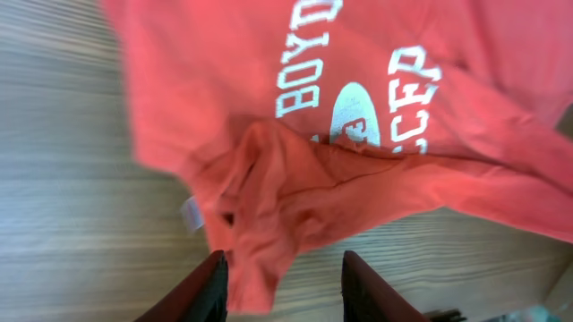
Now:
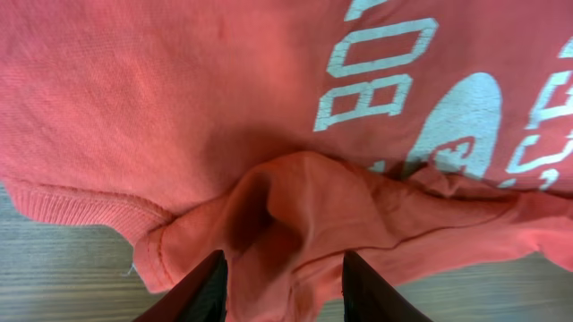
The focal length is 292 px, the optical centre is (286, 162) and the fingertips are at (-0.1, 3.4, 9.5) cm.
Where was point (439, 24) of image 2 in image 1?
[323, 61]
